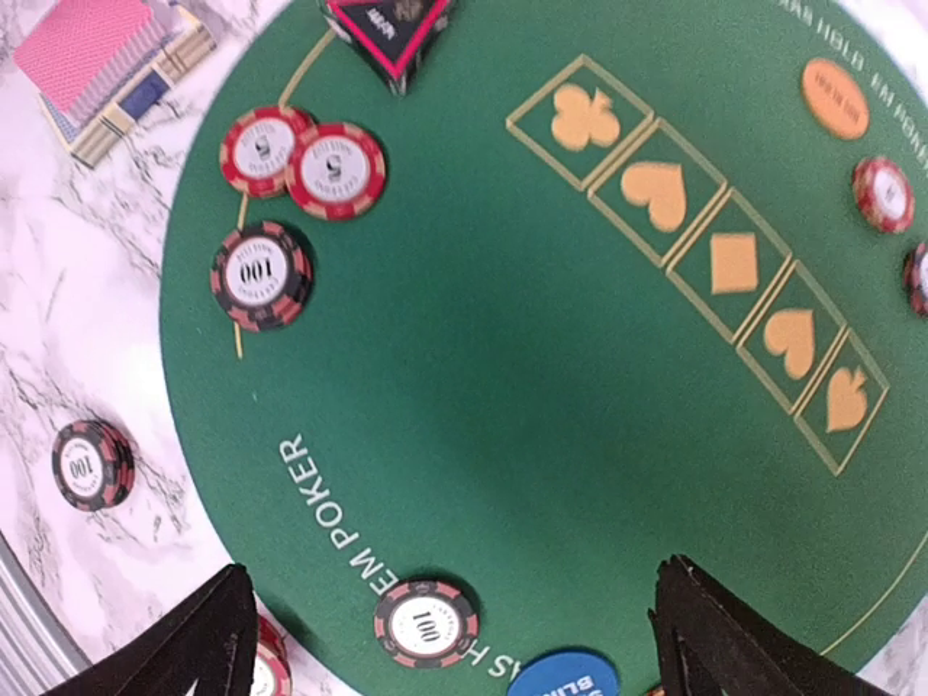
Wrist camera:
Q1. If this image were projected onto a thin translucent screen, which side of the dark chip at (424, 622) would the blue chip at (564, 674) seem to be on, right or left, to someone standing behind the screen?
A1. left

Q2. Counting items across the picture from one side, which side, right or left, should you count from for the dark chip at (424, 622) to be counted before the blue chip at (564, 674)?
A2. left

